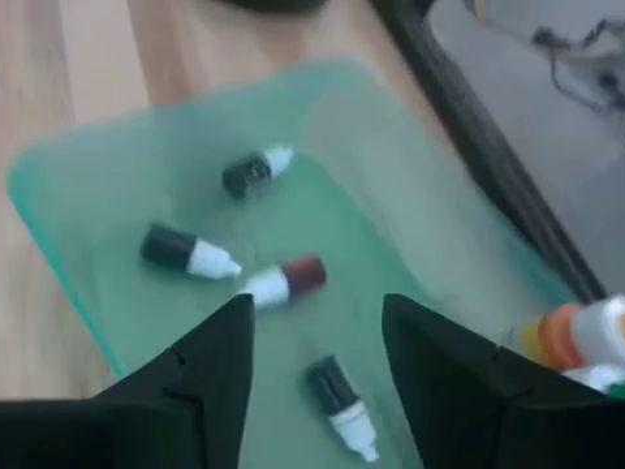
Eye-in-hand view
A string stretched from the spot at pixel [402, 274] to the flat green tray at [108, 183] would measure 18cm.
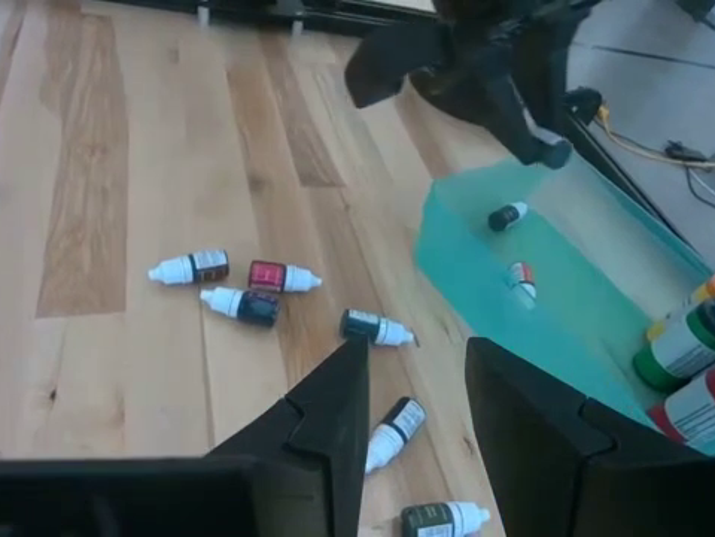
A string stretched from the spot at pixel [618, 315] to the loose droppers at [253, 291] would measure 30cm.
